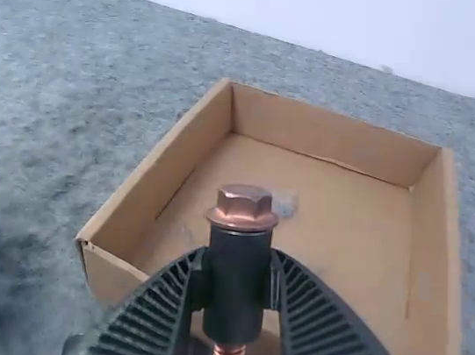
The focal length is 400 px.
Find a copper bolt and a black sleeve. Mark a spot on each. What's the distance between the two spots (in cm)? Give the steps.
Copper bolt: pixel (242, 207), depth: about 11.2 cm
Black sleeve: pixel (234, 294), depth: about 11.3 cm
Gap in the image plane: about 2.5 cm
Depth gap = 11.3 - 11.2 = 0.1 cm
Total distance = sqrt(gap in the image plane^2 + depth gap^2) = sqrt(2.5^2 + 0.1^2) = 2.5 cm
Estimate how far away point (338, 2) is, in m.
0.449
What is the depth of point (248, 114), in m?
0.337
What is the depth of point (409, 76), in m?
0.480
